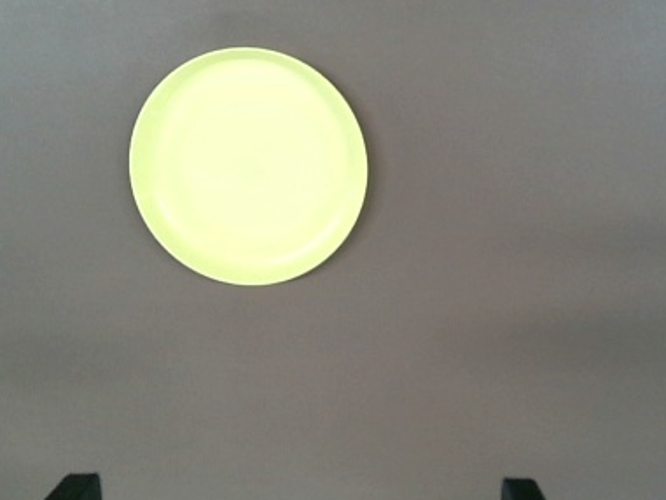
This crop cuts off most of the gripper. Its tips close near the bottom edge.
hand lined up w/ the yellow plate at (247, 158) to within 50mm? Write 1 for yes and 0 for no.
0

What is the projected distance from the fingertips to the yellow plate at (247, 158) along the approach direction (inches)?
15.1

